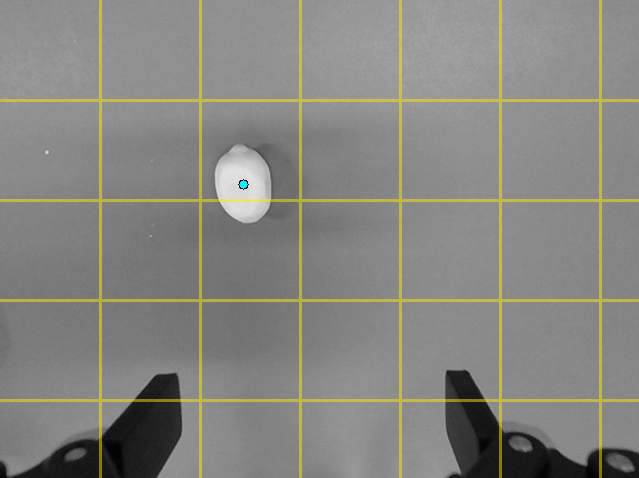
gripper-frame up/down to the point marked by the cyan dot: 0.06 m up
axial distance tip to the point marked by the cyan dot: 0.34 m
